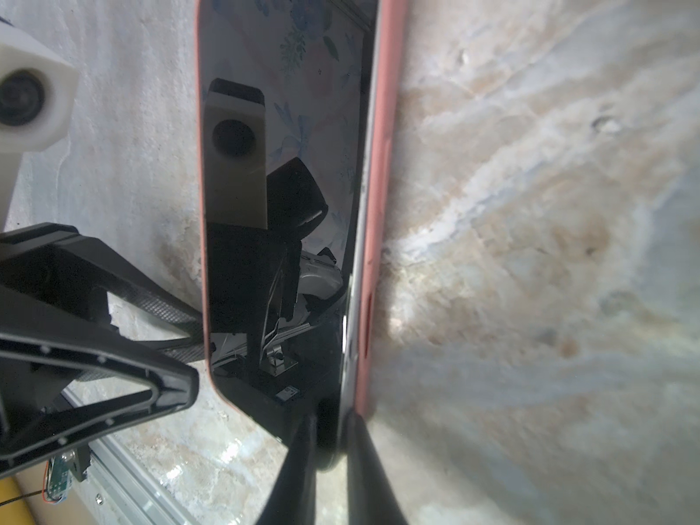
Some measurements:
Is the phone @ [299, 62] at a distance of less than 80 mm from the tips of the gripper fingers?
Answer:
No.
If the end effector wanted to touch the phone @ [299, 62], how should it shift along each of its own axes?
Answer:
Left 8 mm, up 98 mm and forward 45 mm.
